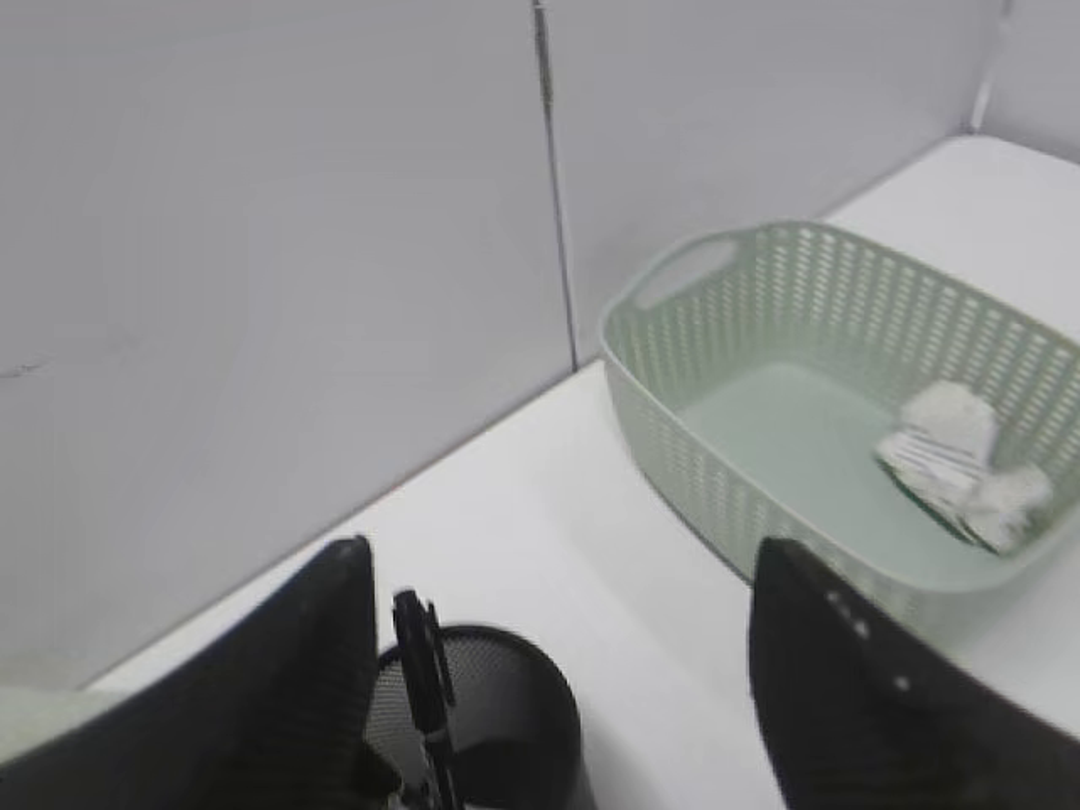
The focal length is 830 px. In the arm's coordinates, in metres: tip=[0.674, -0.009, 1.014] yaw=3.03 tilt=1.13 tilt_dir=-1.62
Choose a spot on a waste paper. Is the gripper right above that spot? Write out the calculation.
Waste paper: pixel (964, 466)
Going straight down, the gripper lands: below the image
Offset right in the image: about 0.167 m
Offset up in the image: about 0.186 m
Image right, in the arm's axes = (cos(yaw), sin(yaw)) = (cos(3.03), sin(3.03)) = (-0.994, 0.111)
Image up, in the arm's axes = (-sin(yaw), cos(yaw)) = (-0.111, -0.994)
Move = offset right * image right + offset up * image up = 0.167 * (-0.994, 0.111) + 0.186 * (-0.111, -0.994) = (-0.187, -0.166) m
Target = tip + move = (0.674, -0.009) + (-0.187, -0.166) = (0.487, -0.175) m
Length of the move = sqrt((-0.187)^2 + (-0.166)^2) = 0.250 m
Lined up (within 0.02 m)? 0.250 >= 0.02, so no
